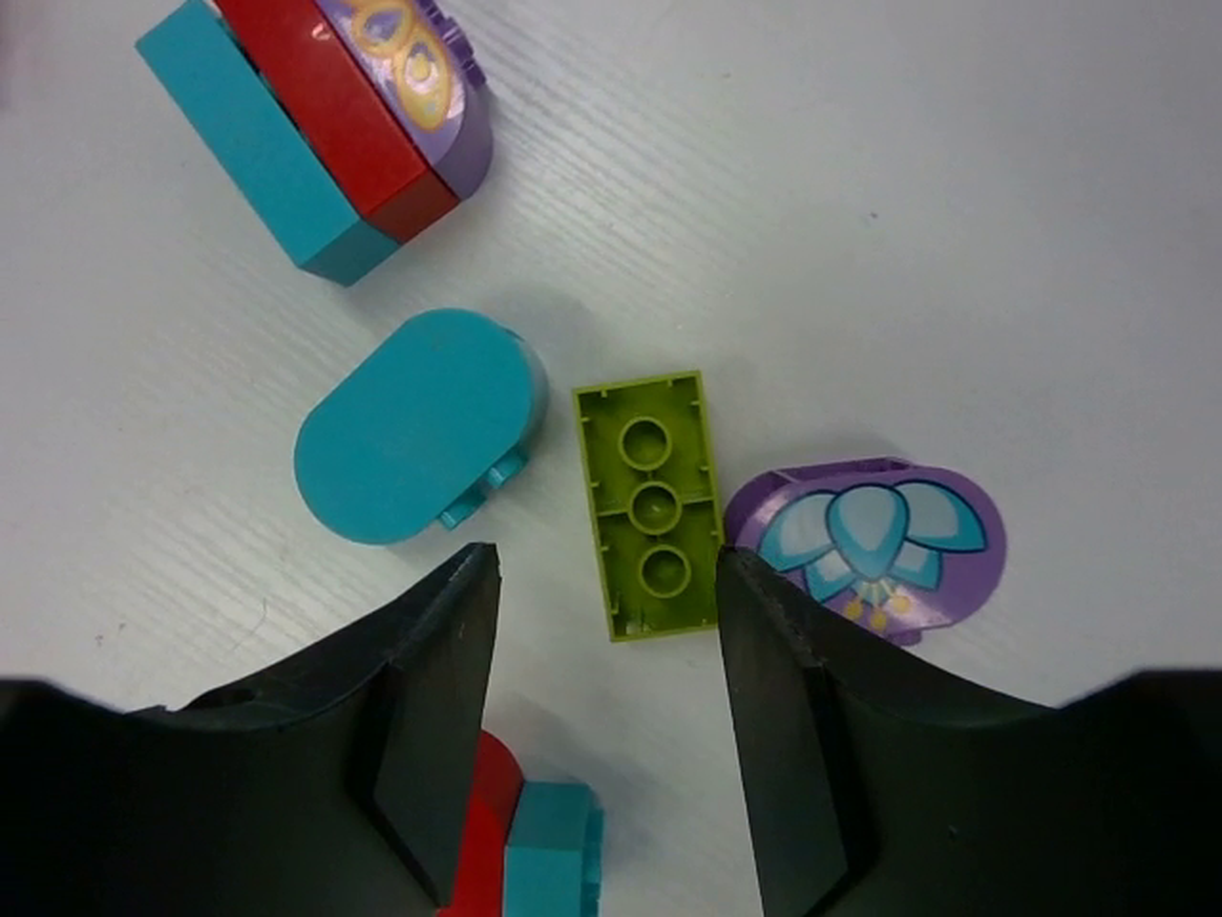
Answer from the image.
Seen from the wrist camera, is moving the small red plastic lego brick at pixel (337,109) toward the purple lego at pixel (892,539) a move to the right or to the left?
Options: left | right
right

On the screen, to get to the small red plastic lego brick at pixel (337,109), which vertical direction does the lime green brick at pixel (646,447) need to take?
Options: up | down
up

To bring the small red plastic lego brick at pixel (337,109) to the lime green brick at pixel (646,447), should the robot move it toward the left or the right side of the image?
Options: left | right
right

